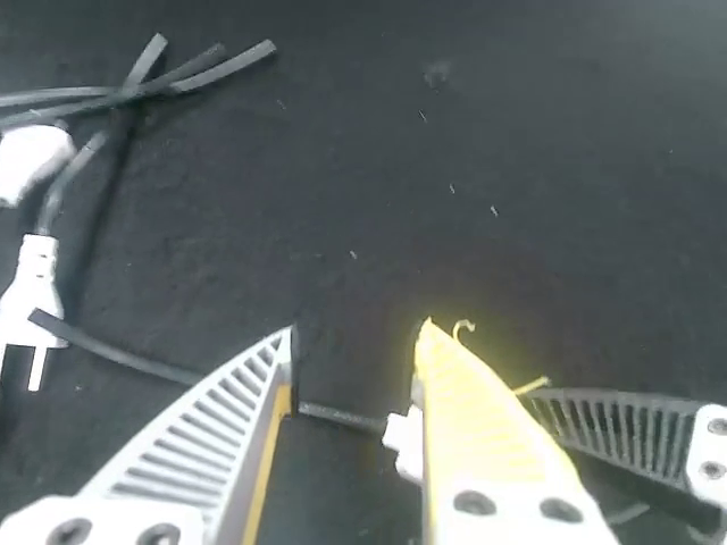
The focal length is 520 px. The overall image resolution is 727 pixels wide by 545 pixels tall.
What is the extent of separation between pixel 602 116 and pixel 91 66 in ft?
0.876

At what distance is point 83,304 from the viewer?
0.633 feet

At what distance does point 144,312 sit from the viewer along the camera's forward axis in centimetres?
19.6

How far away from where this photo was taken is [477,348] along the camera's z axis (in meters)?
0.216

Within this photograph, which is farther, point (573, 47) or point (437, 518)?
point (573, 47)

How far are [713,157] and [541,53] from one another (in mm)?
115

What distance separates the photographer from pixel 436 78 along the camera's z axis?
0.921ft

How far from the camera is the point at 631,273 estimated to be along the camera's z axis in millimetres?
248

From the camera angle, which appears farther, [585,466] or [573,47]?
[573,47]

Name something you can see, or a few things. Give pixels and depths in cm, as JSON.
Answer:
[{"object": "loose plug", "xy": [33, 298], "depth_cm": 17.5}]

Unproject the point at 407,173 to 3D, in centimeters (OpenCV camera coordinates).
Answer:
(2.7, -4.4, 24.9)

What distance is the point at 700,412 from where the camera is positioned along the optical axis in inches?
4.74

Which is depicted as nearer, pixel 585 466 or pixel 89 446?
pixel 585 466

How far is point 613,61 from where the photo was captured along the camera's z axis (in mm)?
315

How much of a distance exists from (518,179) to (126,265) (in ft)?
0.612

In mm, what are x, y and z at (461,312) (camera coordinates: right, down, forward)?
(48, 21, 222)

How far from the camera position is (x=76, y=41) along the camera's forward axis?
246 mm

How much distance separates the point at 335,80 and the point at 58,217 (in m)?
0.146
